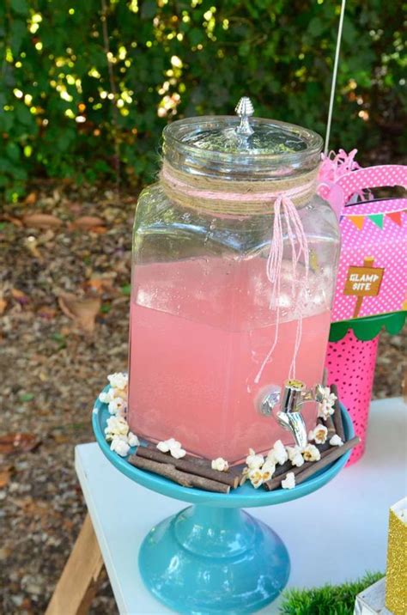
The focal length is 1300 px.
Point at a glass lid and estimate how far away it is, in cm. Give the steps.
Position in the image: (243, 134)
Endpoints: (164, 129), (320, 141)
Size in pixels = √((320 - 164)² + (141 - 129)²) = 156 px
Actual size ≈ 12.2 cm
Distance from the camera = focal length · actual size / size in pixels = 1300 · 12.2 / 156 = 101.7 cm
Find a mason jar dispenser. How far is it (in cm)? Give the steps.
Position in the image: (231, 286)
Endpoints: (210, 456), (249, 100)
Size in pixels = √((249 - 210)² + (456 - 100)²) = 358 px
Actual size ≈ 27.5 cm
Distance from the camera = focal length · actual size / size in pixels = 1300 · 27.5 / 358 = 99.9 cm
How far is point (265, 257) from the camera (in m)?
0.974
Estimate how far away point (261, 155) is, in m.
0.962
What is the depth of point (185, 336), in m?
0.993
